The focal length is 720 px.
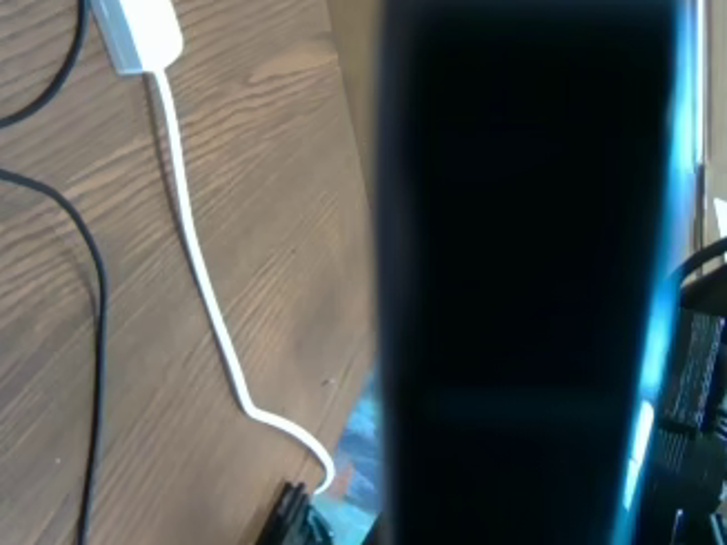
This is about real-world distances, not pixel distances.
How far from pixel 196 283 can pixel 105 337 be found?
0.115m

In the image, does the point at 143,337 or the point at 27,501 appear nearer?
the point at 27,501

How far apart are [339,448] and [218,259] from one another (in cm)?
33.5

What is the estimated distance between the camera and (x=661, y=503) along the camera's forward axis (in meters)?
0.139

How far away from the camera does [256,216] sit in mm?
701

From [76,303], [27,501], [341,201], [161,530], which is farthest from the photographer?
[341,201]

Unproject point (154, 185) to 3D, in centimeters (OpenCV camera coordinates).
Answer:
(-15.2, -6.5, 55.4)

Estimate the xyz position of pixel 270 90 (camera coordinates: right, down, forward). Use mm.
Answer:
(-92, -184, 739)

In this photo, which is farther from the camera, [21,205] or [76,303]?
[76,303]

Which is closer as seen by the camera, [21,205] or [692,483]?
[692,483]

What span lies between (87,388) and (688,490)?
0.418m

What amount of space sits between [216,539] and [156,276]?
0.224 m

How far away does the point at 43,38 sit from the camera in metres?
0.456

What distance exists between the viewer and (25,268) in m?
0.437

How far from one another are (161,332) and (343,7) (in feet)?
1.755

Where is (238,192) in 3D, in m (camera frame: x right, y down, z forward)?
(-0.110, -0.073, 0.671)

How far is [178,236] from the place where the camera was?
1.908 feet

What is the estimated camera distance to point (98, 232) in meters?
0.495

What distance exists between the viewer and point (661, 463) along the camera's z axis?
13.9 centimetres

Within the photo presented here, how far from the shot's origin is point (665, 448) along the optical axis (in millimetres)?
140

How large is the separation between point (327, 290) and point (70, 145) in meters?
0.422

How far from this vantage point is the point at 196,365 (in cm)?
59.8

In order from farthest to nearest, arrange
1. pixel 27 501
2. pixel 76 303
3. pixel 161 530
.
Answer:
pixel 161 530 > pixel 76 303 > pixel 27 501
